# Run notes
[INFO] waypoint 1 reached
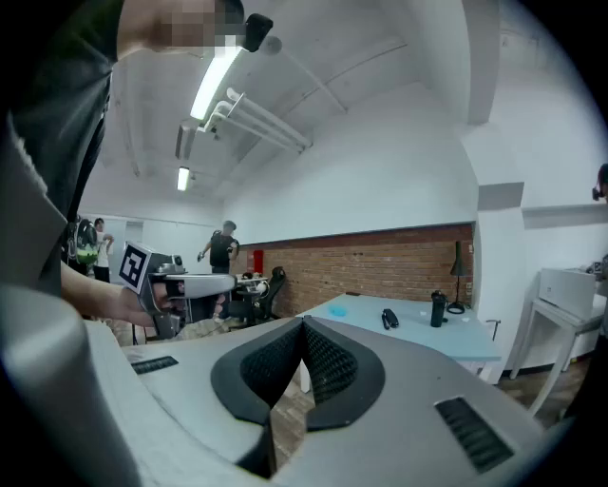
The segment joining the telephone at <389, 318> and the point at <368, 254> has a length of 2.6 feet.
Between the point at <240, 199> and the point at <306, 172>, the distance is 8.1 feet.
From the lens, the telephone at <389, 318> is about 2.5 feet away.
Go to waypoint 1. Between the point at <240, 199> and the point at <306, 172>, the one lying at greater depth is the point at <240, 199>.
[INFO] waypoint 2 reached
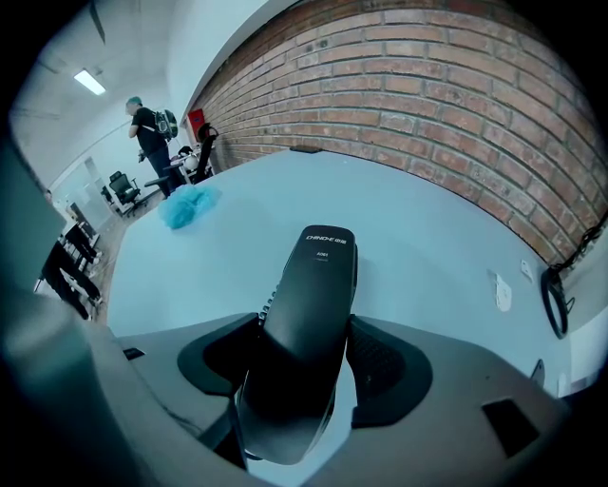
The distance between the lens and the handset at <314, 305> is 0.3 feet.
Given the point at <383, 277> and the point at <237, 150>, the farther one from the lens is the point at <237, 150>.
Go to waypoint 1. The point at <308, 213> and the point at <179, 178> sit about 11.0 feet from each other.
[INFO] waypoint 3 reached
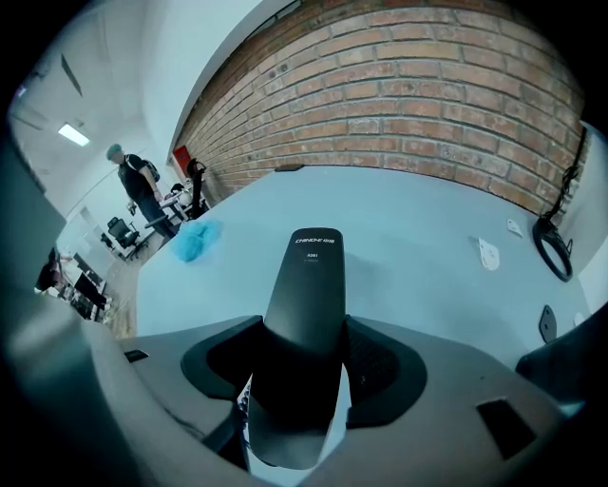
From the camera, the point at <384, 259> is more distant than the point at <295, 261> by 0.3 feet.
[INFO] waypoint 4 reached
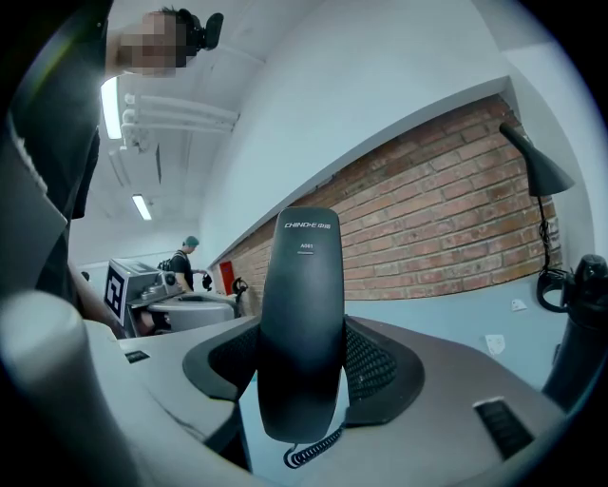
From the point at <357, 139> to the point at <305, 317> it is 2.1 feet.
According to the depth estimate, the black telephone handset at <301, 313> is 0.3 feet from the camera.
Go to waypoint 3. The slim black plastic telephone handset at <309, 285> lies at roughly 0.3 feet from the camera.
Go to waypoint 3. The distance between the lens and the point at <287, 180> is 1.8 feet.
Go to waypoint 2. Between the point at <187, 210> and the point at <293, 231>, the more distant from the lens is the point at <187, 210>.
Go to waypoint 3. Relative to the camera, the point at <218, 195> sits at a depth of 5.7 feet.
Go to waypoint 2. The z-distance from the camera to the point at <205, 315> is 0.4 feet.
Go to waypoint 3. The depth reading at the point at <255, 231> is 1.1 feet.
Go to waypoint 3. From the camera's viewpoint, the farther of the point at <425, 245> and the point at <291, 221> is the point at <291, 221>.
